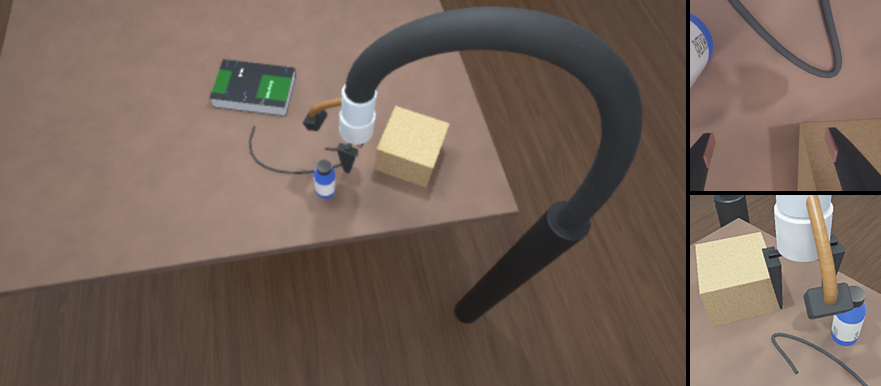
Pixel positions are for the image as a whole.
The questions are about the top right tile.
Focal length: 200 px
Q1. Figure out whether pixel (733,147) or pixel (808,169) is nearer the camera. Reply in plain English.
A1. Measured from the camera, the closer of pixel (808,169) and pixel (733,147) is pixel (808,169).

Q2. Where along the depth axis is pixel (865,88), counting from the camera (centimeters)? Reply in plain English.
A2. Relative to the camera, pixel (865,88) sits at a depth of 17.7 cm.

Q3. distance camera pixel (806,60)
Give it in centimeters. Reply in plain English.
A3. The image puts pixel (806,60) at a depth of 15.8 cm.

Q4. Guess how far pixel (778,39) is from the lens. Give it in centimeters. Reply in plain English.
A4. Pixel (778,39) lies at roughly 14.7 cm from the camera.

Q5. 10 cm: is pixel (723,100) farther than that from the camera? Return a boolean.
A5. true

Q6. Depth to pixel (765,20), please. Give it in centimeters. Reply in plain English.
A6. The range from the camera to pixel (765,20) is 14.0 cm.

